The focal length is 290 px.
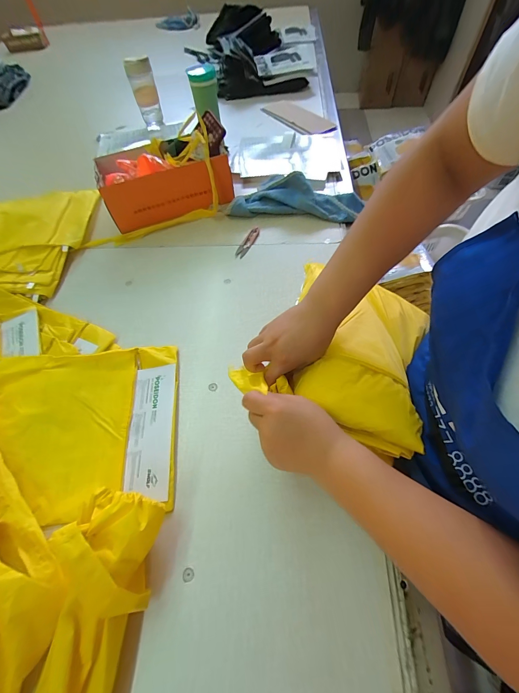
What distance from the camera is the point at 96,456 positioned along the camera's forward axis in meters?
0.436

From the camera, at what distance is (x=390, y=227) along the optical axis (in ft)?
1.092

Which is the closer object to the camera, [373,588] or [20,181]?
[373,588]

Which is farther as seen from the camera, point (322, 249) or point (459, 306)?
point (322, 249)

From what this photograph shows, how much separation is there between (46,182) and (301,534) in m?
1.666

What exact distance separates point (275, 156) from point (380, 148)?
938mm

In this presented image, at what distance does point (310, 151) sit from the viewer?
3.376 feet

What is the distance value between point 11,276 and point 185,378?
1.519 ft

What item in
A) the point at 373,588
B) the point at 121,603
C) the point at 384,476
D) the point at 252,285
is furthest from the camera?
the point at 252,285

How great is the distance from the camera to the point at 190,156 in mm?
710

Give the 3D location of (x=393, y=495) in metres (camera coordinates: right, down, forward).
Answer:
(0.118, 0.132, 0.256)

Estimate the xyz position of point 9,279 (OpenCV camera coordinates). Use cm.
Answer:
(-52.7, -14.0, 60.9)

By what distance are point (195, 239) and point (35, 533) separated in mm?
609

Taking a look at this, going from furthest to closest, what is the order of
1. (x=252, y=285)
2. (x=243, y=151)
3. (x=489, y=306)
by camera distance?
(x=243, y=151)
(x=252, y=285)
(x=489, y=306)

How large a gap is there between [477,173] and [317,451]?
33.2cm

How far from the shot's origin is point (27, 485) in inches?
16.29

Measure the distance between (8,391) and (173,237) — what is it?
45.8 cm

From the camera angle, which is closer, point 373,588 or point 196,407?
point 373,588

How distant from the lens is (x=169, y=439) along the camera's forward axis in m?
0.433

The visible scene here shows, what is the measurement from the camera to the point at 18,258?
2.104 feet

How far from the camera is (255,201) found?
73.3 centimetres

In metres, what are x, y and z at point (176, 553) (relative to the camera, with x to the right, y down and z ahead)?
(-0.105, 0.263, 0.368)

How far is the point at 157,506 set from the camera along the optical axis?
1.091ft
